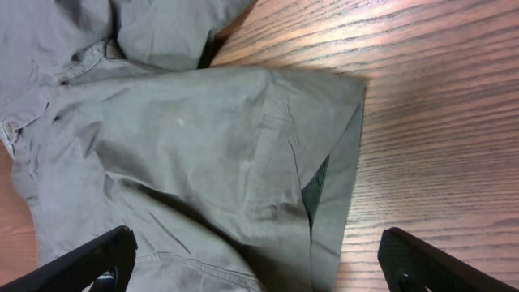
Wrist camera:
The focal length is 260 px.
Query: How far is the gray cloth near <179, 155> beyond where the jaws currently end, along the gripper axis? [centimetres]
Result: That'd be 15.9 cm.
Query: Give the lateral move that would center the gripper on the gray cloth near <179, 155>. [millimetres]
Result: 77 mm left to line up with the gray cloth near <179, 155>.
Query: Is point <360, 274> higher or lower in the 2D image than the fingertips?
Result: In the 2D image, point <360, 274> appears lower than the fingertips.
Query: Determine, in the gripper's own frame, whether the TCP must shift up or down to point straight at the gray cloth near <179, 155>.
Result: For pointing at the gray cloth near <179, 155>, the required vertical shift in the end effector's frame is down.
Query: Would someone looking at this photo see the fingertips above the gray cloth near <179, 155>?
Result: No.
